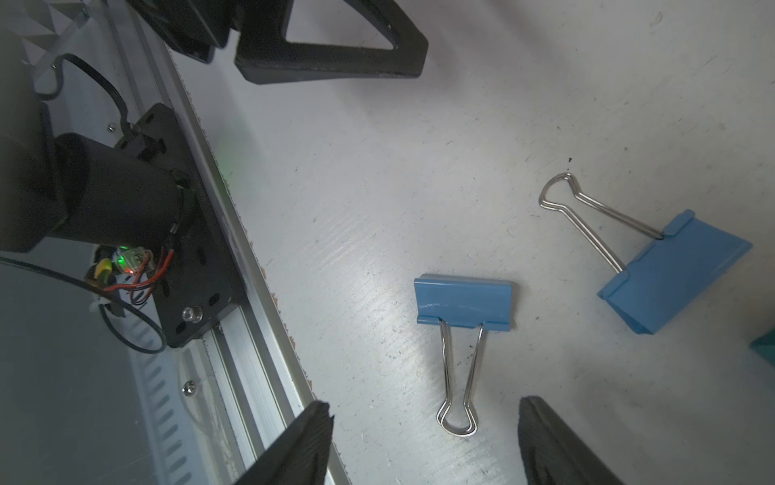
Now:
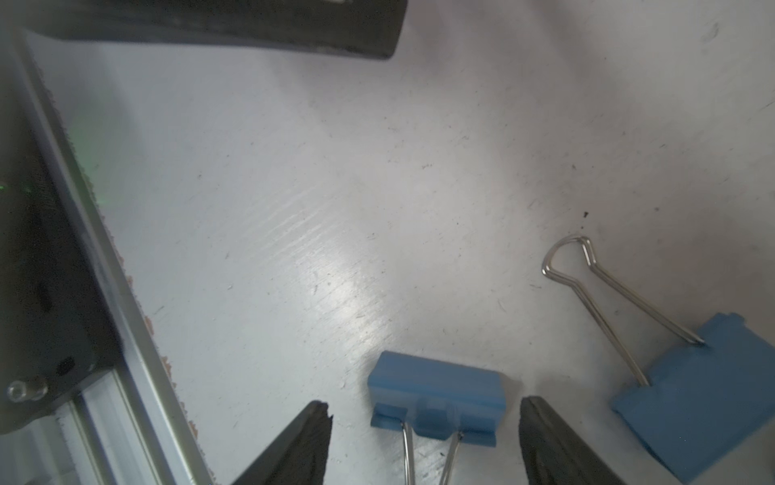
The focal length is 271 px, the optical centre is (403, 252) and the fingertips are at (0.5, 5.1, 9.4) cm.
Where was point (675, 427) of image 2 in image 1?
[646, 297]
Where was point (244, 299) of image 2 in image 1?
[326, 248]
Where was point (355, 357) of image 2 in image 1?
[404, 280]
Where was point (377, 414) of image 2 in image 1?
[421, 315]
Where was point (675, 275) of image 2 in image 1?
[645, 193]
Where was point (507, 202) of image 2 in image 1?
[510, 159]
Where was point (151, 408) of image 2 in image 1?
[264, 329]
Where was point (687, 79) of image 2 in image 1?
[641, 54]
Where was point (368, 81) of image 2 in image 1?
[406, 92]
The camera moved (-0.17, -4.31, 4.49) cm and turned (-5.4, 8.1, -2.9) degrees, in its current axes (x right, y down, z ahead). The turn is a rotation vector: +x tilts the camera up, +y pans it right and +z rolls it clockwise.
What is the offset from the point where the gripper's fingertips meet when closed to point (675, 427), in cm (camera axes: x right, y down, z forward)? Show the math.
In image 1: (646, 297)
Lens distortion: small
Corrected for the turn = (646, 297) rotated by (5.4, -8.1, 2.9) degrees = (580, 278)
Shift in y = 278 − 427 = -149 px
Pixels from centre = 278 − 252 = 26 px
Depth = (focal length × move down − pixels from centre × move ahead) / shift = (271 × (-4.31) − 26 × 4.49) / (-149) = (-1168.01 − 116.74) / (-149) = -1284.75 / (-149) = 8.6 cm
Right of the camera ≈ 8.6 cm
Down from the camera ≈ 5.3 cm
Offset = (right, down, depth) − fingertips = (8.6, 5.3, 8.6) − (0.5, 5.1, 9.4) = (8.1, 0.2, -0.8) cm
Would the fingertips close on that exact spot? no
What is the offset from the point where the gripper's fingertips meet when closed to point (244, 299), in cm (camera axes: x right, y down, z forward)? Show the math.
In image 1: (326, 248)
Lens distortion: small
Corrected for the turn = (326, 248) rotated by (5.4, -8.1, 2.9) degrees = (283, 216)
Shift in y = 216 − 299 = -83 px
Pixels from centre = 216 − 252 = -36 px
Depth = (focal length × move down − pixels from centre × move ahead) / shift = (271 × (-4.31) − (-36) × 4.49) / (-83) = (-1168.01 − (-161.64)) / (-83) = -1006.37 / (-83) = 12.1 cm
Right of the camera = (x − centre x) × depth / focal length = (244 − 403) × 12.1 / 271 = -7.1 cm
Down from the camera = (y − centre y) × depth / focal length = (299 − 252) × 12.1 / 271 = 2.1 cm
Offset = (right, down, depth) − fingertips = (-7.1, 2.1, 12.1) − (0.5, 5.1, 9.4) = (-7.6, -3.0, 2.7) cm
Would the fingertips close on that exact spot? no
